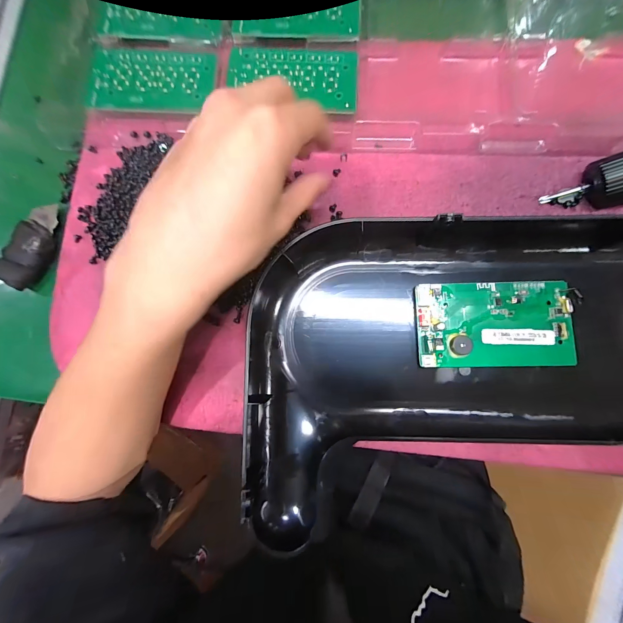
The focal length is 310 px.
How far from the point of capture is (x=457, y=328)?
0.219 meters

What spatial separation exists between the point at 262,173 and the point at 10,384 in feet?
1.065

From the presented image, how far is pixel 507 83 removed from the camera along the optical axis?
25.0 centimetres

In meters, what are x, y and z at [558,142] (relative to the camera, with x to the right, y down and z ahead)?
(0.195, -0.134, 0.241)

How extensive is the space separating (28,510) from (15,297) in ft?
0.636

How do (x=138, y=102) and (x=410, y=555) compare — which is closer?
(x=138, y=102)

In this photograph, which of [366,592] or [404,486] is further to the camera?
[404,486]

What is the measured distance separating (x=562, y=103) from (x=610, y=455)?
0.881ft

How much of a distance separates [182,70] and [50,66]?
0.360ft

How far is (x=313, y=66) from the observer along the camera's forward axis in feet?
0.823

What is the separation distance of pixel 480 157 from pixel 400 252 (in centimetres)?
10.4

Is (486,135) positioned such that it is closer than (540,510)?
Yes

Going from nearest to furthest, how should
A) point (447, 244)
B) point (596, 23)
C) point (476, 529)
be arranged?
point (447, 244)
point (596, 23)
point (476, 529)

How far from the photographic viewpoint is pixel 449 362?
0.217m

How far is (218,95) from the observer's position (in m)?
0.134

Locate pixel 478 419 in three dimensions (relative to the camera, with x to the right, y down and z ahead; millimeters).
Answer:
(116, 75, 213)

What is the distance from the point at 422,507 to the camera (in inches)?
14.21

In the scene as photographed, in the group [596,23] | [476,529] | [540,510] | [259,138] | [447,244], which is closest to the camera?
[259,138]

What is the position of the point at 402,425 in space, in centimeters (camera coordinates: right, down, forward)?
(6.4, 8.0, 21.6)

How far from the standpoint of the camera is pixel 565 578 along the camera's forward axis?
423 mm

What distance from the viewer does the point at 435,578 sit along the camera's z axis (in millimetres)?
306

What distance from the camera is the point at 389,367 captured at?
0.745 feet

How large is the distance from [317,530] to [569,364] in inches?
8.03
